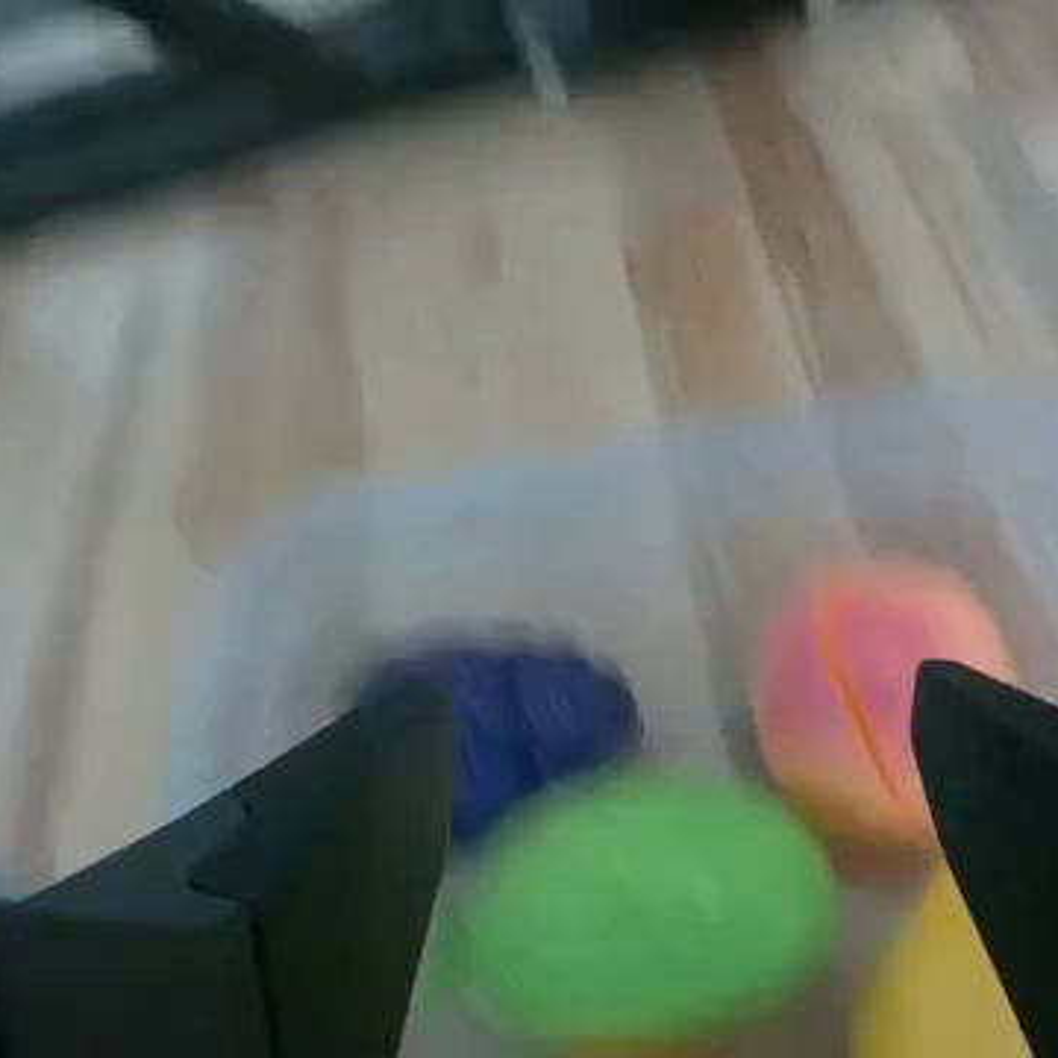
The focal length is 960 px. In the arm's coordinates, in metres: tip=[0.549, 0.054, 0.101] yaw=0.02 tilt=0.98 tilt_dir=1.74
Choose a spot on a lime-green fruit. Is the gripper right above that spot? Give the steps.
Lime-green fruit: pixel (648, 915)
Going straight down, the gripper lands at: (739, 853)
Offset right in the picture ≈ -0.015 m
Offset up in the picture ≈ -0.010 m
Picture right, in the arm's axes = (cos(yaw), sin(yaw)) = (cos(0.02), sin(0.02)) = (1.000, 0.020)
Picture up, in the arm's axes = (-sin(yaw), cos(yaw)) = (-0.020, 1.000)
Move = offset right × picture right + offset up × picture up = -0.015 × (1.000, 0.020) + (-0.010) × (-0.020, 1.000) = (-0.015, -0.010) m
New position = tip + move = (0.549, 0.054) + (-0.015, -0.010) = (0.534, 0.044) m
Length of the move = √((-0.015)² + (-0.010)²) = 0.018 m
Lined up (within 0.02 m)? 0.018 < 0.02, so yes
